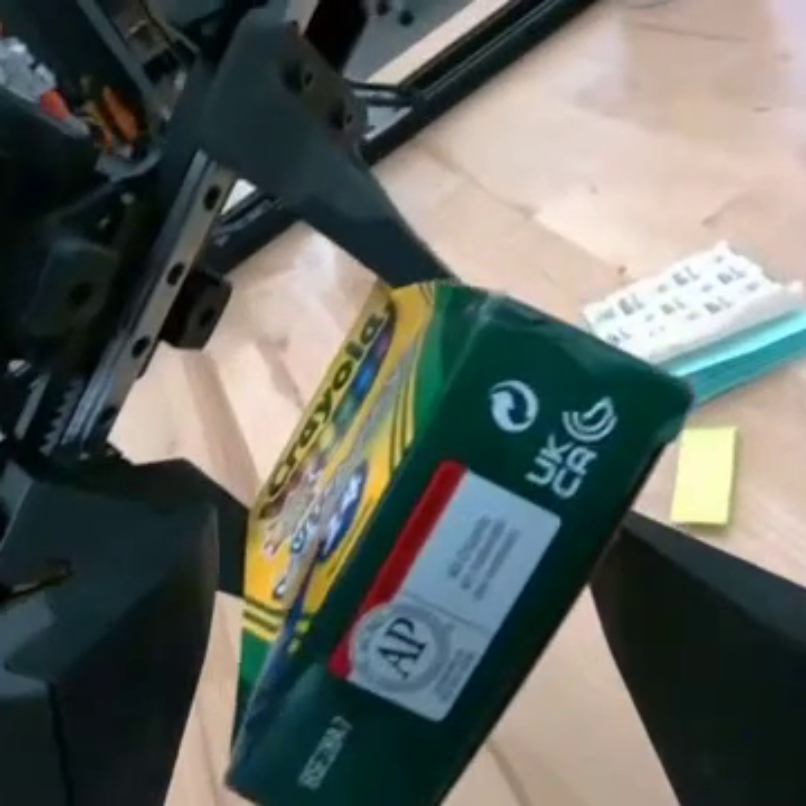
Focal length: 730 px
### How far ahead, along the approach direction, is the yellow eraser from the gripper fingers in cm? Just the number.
16.3

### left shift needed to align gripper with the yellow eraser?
no

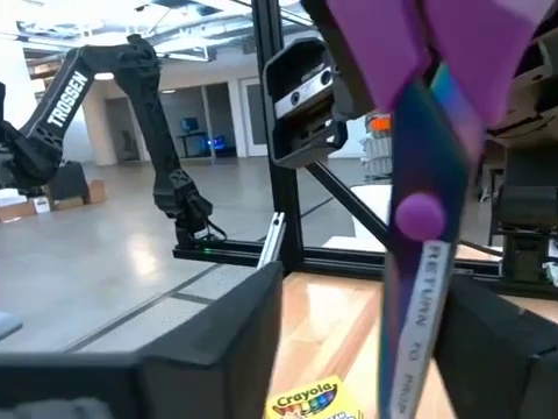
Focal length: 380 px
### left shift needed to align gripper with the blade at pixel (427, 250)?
no

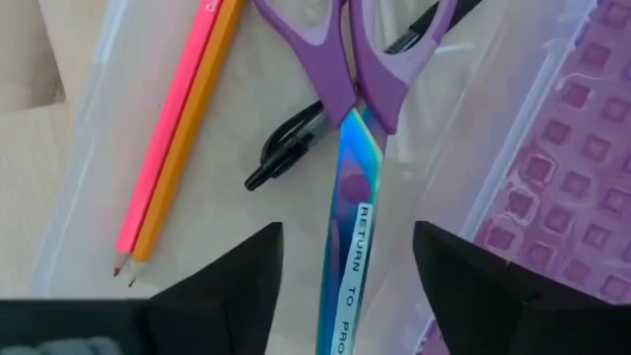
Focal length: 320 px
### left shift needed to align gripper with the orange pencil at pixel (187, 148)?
yes

